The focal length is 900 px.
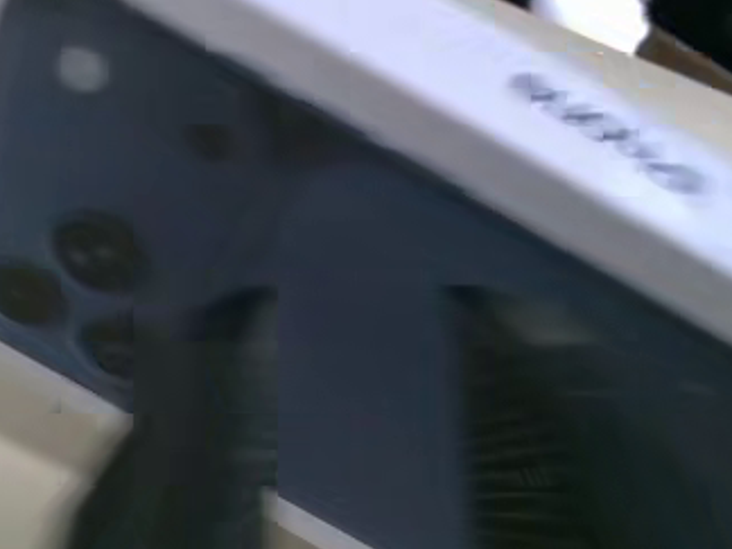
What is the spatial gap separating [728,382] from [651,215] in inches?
1.12

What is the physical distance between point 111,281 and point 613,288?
7.7 cm

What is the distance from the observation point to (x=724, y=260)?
0.397ft

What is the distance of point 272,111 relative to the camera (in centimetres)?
11.9

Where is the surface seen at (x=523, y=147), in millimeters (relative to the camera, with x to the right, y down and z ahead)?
(20, -16, 115)

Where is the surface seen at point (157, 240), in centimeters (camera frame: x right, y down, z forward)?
(-3.3, -0.5, 13.7)

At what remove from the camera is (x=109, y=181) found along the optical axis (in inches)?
5.23

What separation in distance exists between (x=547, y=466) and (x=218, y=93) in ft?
0.234

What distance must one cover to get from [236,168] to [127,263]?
2.8 centimetres

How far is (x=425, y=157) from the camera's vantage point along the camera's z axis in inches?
4.61

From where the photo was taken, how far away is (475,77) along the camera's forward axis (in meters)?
0.114

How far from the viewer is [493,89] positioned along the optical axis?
0.115m

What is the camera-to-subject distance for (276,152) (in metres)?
0.122

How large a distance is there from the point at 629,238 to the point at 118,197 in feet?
0.243

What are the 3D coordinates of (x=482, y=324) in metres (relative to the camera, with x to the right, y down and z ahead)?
(0.011, 0.005, 0.088)

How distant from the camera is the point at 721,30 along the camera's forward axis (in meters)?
0.199

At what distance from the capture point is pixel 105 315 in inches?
5.83

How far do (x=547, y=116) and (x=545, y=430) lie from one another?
0.057 m
